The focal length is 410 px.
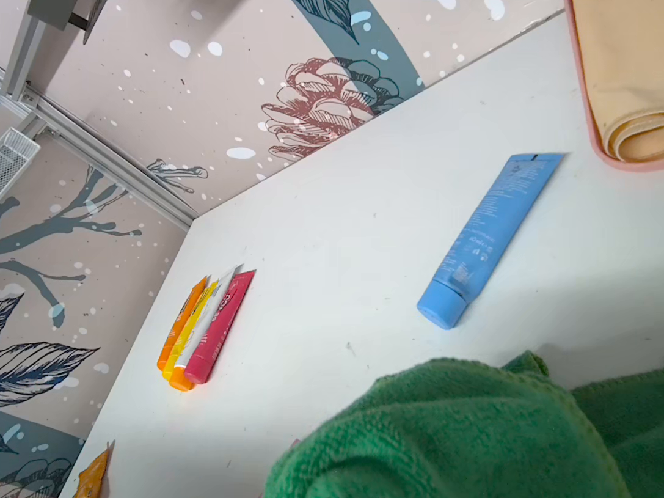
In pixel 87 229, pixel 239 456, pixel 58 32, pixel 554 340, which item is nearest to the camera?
pixel 554 340

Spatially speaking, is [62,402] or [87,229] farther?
[87,229]

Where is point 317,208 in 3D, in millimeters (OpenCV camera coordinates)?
(-20, -52, 540)

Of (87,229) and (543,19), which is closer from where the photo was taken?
(543,19)

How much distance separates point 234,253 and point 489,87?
42.5 centimetres

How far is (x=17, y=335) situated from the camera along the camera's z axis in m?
0.70

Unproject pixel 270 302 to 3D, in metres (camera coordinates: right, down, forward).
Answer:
(-0.077, 0.059, 0.503)

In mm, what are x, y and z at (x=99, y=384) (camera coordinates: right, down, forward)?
(-448, 240, 775)

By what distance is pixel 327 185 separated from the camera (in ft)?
1.82

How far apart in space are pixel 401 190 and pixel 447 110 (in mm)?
101

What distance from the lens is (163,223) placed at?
91.9 centimetres

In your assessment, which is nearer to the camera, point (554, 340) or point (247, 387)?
point (554, 340)

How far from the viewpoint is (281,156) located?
2.396ft

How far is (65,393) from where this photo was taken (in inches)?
28.88

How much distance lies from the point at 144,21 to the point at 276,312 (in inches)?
18.28

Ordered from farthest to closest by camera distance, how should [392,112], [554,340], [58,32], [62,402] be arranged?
[62,402], [58,32], [392,112], [554,340]

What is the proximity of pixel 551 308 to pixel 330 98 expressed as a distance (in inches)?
17.55

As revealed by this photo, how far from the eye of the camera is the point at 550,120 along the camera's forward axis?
34.7 centimetres

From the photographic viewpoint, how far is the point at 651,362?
0.22 metres

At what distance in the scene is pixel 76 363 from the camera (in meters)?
0.75

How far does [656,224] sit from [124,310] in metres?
0.85

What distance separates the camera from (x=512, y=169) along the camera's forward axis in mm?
331

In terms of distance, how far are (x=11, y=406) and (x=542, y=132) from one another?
33.78 inches
